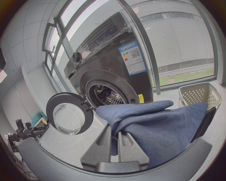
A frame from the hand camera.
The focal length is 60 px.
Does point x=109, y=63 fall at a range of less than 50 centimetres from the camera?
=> yep
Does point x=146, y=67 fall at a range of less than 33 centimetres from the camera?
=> yep
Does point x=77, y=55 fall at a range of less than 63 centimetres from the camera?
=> yep
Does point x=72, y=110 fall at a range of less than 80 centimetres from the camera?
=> yep
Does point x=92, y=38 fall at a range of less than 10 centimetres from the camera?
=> nope
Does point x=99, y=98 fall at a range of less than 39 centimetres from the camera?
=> nope
